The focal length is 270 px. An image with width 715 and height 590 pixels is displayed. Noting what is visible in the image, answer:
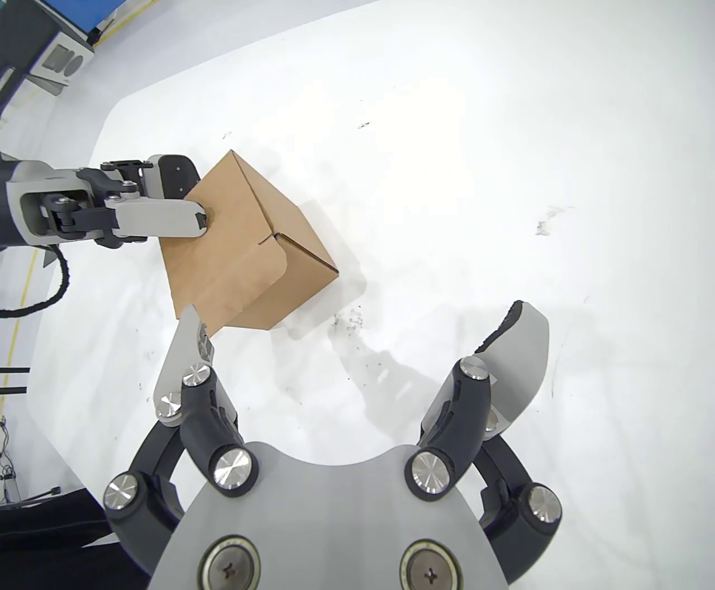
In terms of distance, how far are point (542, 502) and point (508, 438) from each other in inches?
3.85

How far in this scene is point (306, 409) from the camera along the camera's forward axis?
0.201 metres

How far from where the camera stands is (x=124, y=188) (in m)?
0.160

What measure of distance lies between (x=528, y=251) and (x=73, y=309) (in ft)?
1.795

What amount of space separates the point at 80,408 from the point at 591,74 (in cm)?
60.1

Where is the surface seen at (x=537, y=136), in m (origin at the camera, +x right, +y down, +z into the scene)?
(0.130, -0.099, 0.164)

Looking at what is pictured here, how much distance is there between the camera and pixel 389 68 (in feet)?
0.738

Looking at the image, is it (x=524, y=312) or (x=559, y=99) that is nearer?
(x=524, y=312)

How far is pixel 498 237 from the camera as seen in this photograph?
16.5 cm

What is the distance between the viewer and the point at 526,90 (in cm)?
17.2

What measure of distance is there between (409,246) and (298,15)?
173.5cm

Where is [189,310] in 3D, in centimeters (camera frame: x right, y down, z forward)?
(-6.2, 0.9, 11.0)

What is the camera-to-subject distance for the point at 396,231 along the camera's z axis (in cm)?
19.6

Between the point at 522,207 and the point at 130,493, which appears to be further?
the point at 522,207

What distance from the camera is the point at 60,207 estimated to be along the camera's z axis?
0.461 ft

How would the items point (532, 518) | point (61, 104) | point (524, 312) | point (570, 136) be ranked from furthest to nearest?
point (61, 104) → point (570, 136) → point (524, 312) → point (532, 518)

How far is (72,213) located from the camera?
14.3cm

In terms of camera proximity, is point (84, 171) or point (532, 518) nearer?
point (532, 518)

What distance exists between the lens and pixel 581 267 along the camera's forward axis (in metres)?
0.143

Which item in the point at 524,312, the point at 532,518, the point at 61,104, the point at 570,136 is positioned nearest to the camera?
the point at 532,518

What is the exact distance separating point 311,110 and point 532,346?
0.274m

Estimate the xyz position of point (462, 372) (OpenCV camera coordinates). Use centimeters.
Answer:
(3.4, 2.4, 7.3)

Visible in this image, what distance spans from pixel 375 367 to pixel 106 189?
0.198 m
